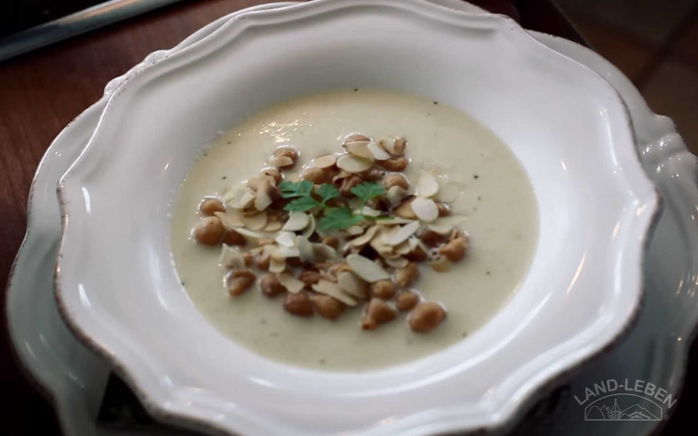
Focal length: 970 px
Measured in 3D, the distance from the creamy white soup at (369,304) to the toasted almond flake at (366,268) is 15 mm.
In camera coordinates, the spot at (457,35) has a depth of 449 mm.
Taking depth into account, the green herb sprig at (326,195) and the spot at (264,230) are 30 mm apart.
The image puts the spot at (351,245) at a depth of 398 mm.
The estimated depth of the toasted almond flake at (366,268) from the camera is 388 mm.
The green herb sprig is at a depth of 409 mm.
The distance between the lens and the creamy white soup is 383 mm.
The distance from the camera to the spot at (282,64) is 460 mm.
